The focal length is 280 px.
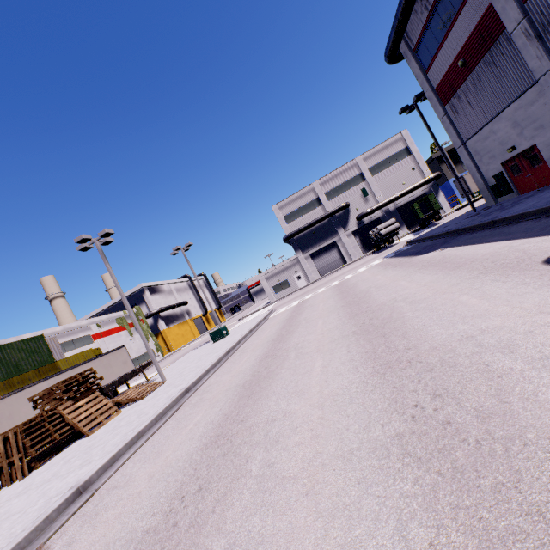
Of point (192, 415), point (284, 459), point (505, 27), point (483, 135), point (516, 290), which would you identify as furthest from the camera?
point (483, 135)

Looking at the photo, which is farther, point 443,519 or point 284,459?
point 284,459

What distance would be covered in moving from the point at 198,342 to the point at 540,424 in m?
48.9

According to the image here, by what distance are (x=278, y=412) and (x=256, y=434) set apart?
628 mm

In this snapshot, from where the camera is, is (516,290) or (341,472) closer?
(341,472)

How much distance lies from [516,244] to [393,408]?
7.86 m

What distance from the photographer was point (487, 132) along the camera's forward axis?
57.1 ft

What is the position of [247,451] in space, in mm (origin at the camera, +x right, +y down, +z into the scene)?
(-469, 2965, 4617)

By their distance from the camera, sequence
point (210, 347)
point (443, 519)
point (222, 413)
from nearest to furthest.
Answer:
point (443, 519), point (222, 413), point (210, 347)

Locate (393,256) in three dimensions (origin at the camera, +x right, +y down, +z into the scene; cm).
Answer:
(990, -155, 2303)

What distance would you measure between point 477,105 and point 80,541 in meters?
25.1

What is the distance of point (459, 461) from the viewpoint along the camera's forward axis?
2.56 m

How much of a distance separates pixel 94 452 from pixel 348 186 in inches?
1835

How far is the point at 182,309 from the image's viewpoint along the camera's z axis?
6769 centimetres

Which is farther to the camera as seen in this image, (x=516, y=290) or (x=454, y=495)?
(x=516, y=290)

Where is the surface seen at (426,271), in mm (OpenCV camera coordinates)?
(6132, -156, 11117)

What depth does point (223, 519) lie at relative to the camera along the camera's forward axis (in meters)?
3.37

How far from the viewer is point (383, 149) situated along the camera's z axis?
45.1 m

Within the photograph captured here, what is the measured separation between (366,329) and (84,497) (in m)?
7.73

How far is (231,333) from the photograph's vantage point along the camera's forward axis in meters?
27.0

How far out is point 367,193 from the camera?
45625 millimetres

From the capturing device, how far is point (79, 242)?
16.4m

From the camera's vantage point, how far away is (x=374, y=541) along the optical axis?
2254mm
